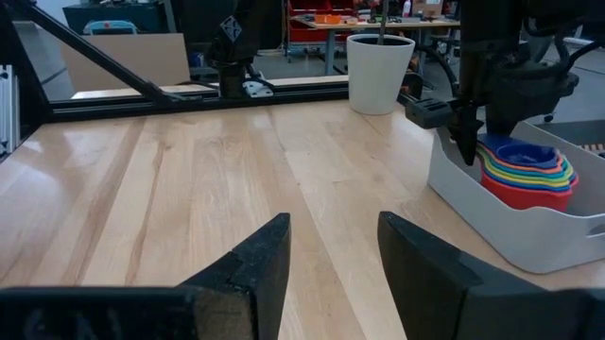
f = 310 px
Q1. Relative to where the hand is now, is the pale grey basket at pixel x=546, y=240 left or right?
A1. Right for the pale grey basket at pixel x=546, y=240.

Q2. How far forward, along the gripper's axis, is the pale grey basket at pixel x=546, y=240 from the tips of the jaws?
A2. 14.1 centimetres in the pointing direction.

